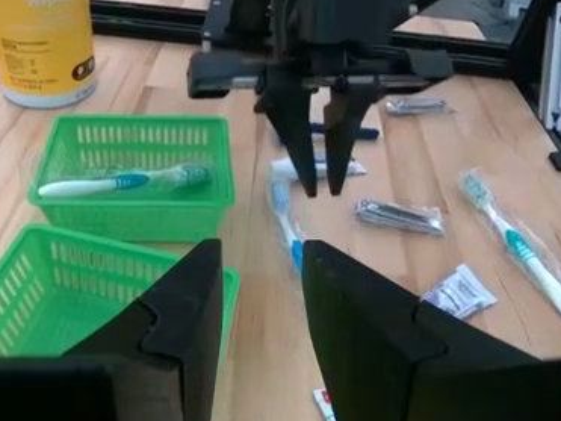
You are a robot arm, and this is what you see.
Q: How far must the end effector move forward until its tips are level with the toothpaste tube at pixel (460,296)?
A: About 21.9 cm.
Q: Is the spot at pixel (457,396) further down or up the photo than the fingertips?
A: The spot at pixel (457,396) is further down in the photo.
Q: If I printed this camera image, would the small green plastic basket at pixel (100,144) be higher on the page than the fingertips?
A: Yes.
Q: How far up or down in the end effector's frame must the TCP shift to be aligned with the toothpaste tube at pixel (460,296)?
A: The TCP, moving up or down in the end effector's frame to center on the toothpaste tube at pixel (460,296), needs to go 15.2 cm down.
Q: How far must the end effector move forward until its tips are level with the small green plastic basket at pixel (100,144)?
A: About 32.6 cm.
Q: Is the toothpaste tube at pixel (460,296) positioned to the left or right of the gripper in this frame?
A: Right, as far as I can tell.
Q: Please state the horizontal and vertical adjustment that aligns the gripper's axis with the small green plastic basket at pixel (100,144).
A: You'd move 11.8 cm to the left and 6.4 cm down.
